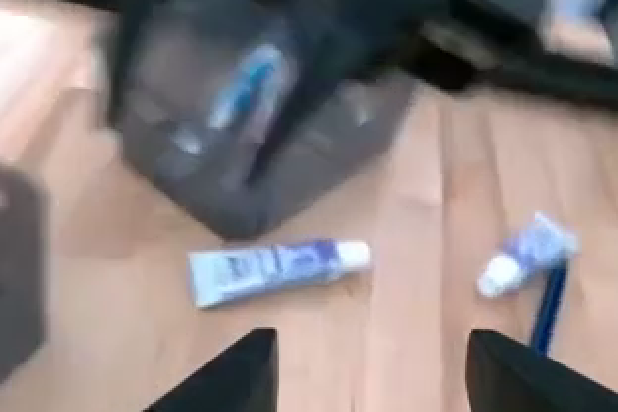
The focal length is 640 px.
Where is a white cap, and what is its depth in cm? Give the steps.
Location: (500, 282)
Endpoints: (483, 295), (516, 261)
Size in the image = √((516 − 483)² + (295 − 261)²) = 47 px
Real size ≈ 2.8 cm
Distance = focal length × real size ÷ size in the image = 640 × 2.8 ÷ 47 = 38.1 cm
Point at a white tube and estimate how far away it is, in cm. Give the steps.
Location: (236, 274)
Endpoints: (193, 280), (368, 263)
Size in the image = √((368 − 193)² + (280 − 263)²) = 176 px
Real size ≈ 10.0 cm
Distance = focal length × real size ÷ size in the image = 640 × 10.0 ÷ 176 = 36.4 cm
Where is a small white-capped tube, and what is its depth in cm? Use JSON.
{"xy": [539, 246], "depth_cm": 41.6}
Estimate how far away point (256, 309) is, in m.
0.35
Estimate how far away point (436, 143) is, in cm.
49.3
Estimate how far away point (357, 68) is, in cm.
19.9
